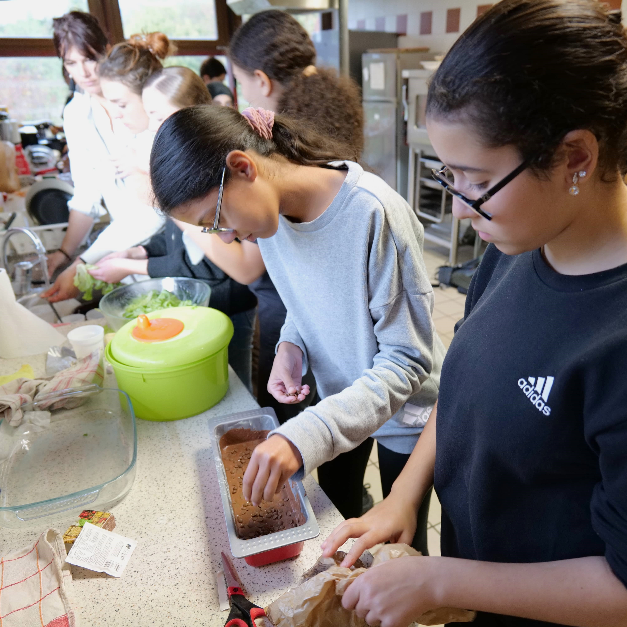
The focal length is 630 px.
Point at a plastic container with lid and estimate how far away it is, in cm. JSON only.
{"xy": [173, 361], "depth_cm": 115.1}
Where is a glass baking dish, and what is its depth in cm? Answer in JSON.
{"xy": [61, 458], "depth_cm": 114.0}
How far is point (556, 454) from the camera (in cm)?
69.2
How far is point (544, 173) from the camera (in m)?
0.637
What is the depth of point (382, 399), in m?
0.984
